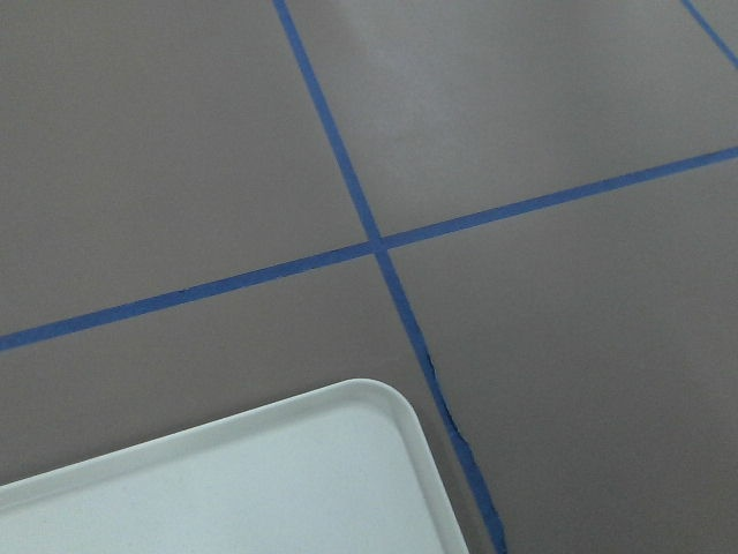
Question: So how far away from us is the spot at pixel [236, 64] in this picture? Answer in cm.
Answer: 42.9

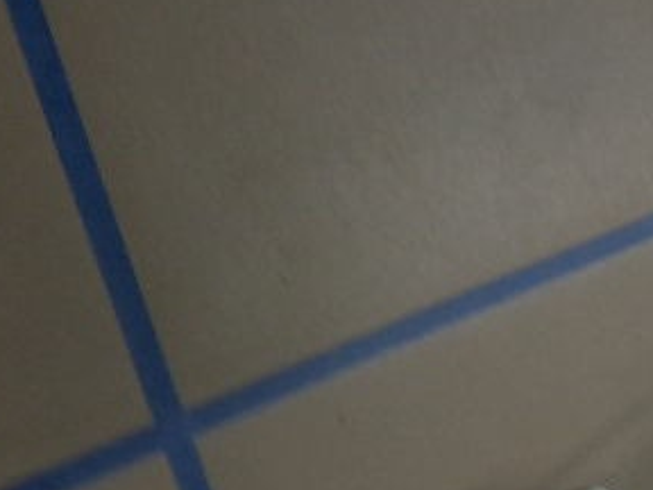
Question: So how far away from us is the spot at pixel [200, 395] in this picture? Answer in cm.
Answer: 35.8

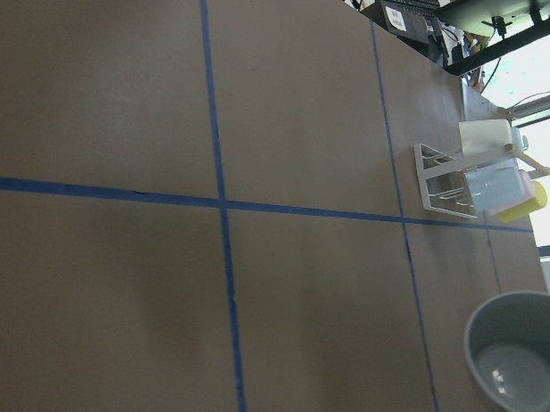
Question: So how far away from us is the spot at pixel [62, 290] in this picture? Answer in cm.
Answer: 33.2

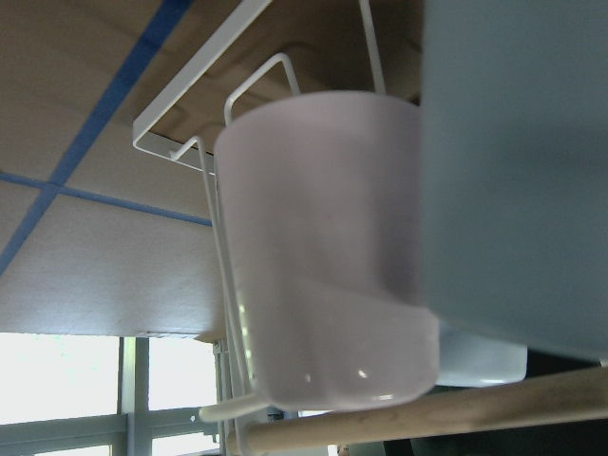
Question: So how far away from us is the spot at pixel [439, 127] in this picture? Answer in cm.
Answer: 9.3

